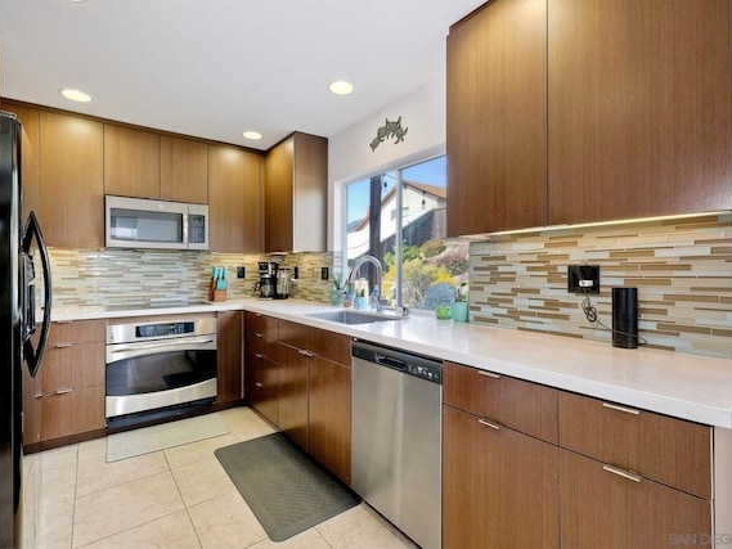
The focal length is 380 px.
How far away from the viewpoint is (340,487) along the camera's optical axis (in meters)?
2.04

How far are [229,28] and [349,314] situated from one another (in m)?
1.82

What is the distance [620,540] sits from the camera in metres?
0.95

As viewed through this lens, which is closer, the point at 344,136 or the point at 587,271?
the point at 587,271

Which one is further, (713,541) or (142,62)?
(142,62)

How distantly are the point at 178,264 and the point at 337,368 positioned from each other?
2.22 metres

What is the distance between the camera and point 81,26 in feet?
5.83

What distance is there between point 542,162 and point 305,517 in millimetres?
1881

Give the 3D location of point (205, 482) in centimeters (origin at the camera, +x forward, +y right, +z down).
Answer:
(207, -89, 115)

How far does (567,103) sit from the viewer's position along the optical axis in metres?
1.33

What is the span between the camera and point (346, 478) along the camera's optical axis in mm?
1938

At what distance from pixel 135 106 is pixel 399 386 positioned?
104 inches

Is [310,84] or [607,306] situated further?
[310,84]

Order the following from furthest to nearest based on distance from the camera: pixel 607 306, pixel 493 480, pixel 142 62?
pixel 142 62, pixel 607 306, pixel 493 480

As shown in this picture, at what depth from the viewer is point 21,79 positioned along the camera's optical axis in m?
2.26

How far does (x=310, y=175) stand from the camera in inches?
129

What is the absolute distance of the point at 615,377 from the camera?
40.4 inches

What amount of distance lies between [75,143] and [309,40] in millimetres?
2080

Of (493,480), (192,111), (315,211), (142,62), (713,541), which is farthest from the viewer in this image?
(315,211)

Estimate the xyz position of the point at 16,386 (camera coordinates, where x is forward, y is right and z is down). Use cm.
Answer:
(113, -105, 34)

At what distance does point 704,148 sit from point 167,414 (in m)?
3.31

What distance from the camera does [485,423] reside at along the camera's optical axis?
126 centimetres

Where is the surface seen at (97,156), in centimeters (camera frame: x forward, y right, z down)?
(286, -205, -90)
